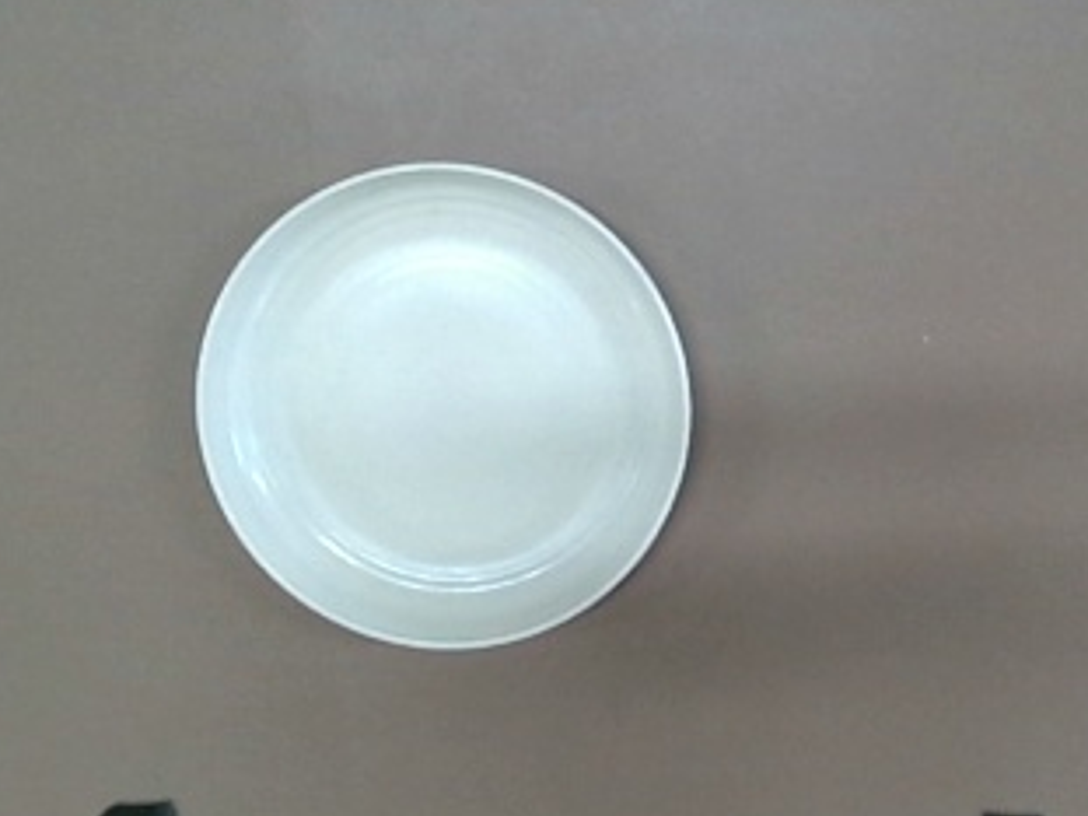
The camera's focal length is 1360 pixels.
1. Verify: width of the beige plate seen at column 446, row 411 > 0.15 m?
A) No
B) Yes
B)
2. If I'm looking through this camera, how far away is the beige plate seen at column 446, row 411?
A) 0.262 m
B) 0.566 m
B)
